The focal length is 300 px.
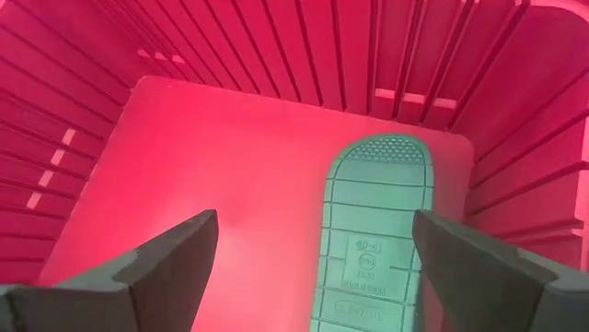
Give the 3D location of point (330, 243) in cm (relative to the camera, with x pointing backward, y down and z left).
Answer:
(-27.1, 6.8, -3.5)

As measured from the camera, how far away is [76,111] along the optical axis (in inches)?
16.70

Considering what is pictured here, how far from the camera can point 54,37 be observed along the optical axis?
14.83 inches

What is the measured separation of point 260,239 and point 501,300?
32.4 cm

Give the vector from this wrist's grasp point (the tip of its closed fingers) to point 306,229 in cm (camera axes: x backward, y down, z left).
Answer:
(-25.7, 5.7, -0.8)

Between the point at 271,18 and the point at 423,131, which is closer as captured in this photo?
the point at 271,18

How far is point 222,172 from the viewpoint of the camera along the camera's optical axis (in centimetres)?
41.6

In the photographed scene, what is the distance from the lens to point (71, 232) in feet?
1.44

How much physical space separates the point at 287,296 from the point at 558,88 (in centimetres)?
31.2

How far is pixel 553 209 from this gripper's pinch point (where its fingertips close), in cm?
15.0

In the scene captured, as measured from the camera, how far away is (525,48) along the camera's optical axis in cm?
21.3

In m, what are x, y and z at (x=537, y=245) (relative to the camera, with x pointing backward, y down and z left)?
(-0.179, 0.047, -0.149)

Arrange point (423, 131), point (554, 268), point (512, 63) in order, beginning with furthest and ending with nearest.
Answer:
point (423, 131) > point (512, 63) > point (554, 268)

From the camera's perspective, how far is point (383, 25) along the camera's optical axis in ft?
0.80

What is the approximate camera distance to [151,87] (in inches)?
19.41

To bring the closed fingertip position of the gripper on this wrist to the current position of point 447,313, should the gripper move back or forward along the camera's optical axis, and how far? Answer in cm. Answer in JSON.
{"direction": "back", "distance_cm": 2.1}

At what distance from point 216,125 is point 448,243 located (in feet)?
1.30

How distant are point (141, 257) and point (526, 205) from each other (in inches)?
9.26

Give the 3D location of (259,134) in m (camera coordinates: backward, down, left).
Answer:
(-0.421, -0.047, 0.047)

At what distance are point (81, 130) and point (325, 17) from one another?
390 mm

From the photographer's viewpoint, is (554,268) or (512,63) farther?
(512,63)

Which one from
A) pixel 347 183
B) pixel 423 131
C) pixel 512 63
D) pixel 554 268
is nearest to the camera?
pixel 554 268

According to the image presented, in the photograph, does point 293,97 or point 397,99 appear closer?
point 397,99

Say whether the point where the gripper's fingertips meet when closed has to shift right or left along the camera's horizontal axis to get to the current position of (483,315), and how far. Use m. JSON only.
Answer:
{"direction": "right", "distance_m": 0.038}

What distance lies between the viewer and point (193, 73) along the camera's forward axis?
44.0cm

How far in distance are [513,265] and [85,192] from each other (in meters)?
0.54

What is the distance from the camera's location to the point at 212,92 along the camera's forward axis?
0.46 meters
